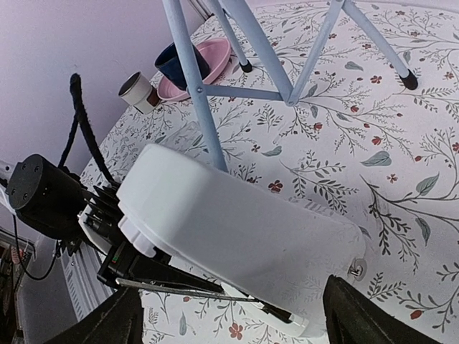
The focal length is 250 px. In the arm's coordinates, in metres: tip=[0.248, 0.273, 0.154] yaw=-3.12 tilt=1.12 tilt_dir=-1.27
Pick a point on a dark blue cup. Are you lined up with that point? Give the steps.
Dark blue cup: at (168, 62)
Going straight down, the gripper lands at: (313, 302)
Error right in the picture: about -0.159 m
Error up in the picture: about 0.400 m
Picture right, in the arm's axes = (cos(yaw), sin(yaw)) = (cos(-3.12), sin(-3.12)) = (-1.000, -0.022)
Picture up, in the arm's axes = (-sin(yaw), cos(yaw)) = (0.022, -1.000)
Move = error right * picture right + error up * picture up = -0.159 * (-1.000, -0.022) + 0.400 * (0.022, -1.000) = (0.168, -0.397) m
Target = tip + move = (0.248, 0.273) + (0.168, -0.397) = (0.416, -0.124) m
Distance to move = sqrt(0.168^2 + (-0.397)^2) = 0.431 m
Lined up (within 0.02 m)? 0.431 >= 0.02, so no
